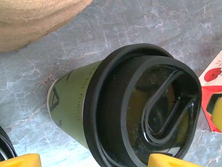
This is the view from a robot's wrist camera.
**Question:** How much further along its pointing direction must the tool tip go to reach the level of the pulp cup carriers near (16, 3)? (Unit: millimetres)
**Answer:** 15

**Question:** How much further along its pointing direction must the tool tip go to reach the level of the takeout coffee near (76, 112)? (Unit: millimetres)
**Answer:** 44

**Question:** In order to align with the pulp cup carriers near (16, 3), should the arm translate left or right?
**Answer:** left

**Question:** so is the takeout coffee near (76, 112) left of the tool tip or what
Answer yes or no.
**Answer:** Yes

